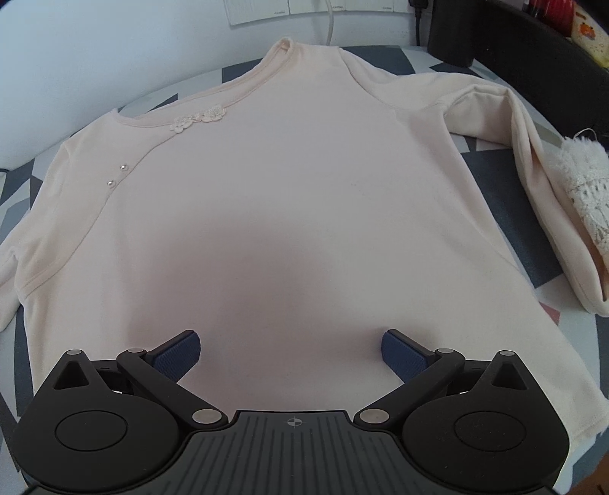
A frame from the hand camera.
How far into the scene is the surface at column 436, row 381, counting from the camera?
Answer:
0.067m
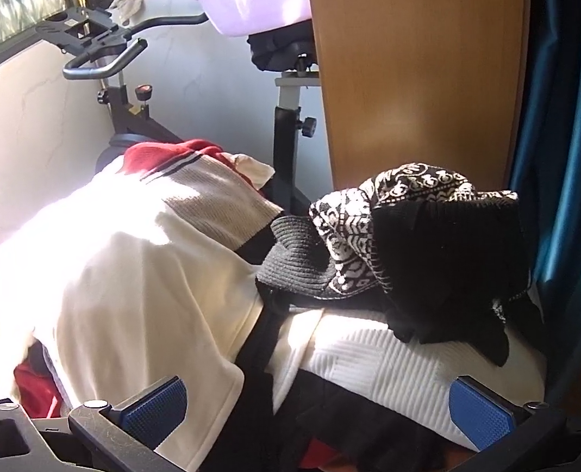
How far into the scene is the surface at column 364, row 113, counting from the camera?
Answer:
0.627m
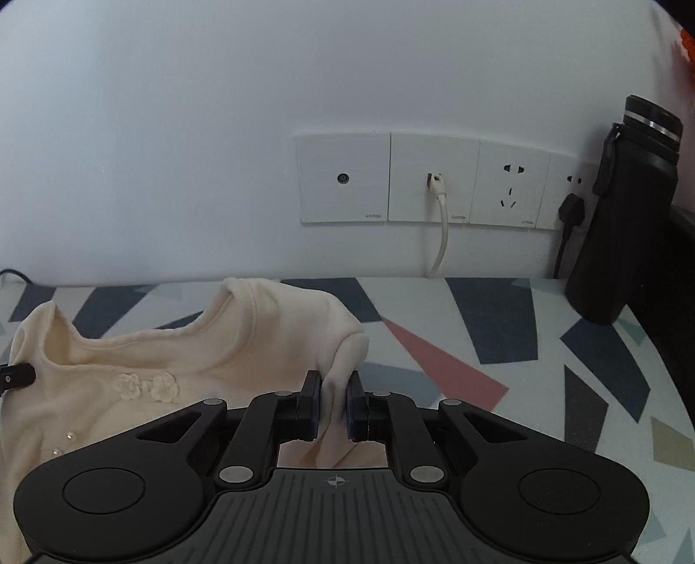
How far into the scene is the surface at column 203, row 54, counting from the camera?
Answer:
0.205m
